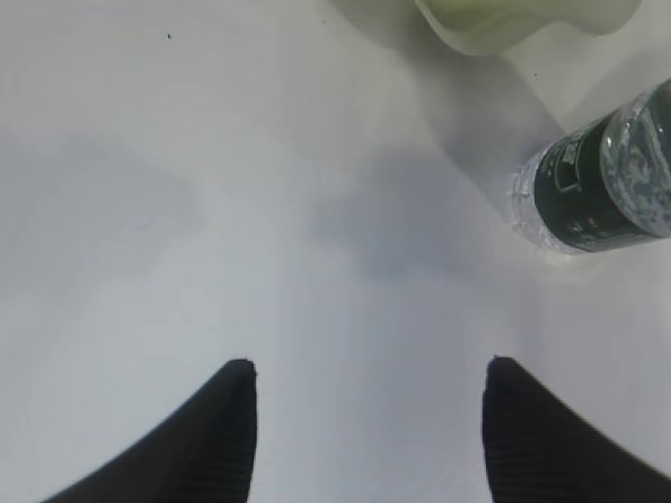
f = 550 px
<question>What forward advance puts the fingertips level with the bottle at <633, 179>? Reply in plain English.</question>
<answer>The forward offset of the bottle at <633, 179> from the gripper's fingertips along the gripper's pointing direction is 9.1 centimeters.</answer>
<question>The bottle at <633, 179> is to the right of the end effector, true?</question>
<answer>yes</answer>
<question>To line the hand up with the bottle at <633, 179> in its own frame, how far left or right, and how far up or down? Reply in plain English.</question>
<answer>To line the gripper up with the bottle at <633, 179> in its own frame, it should move 9.2 centimeters to the right and 2.6 centimeters up.</answer>
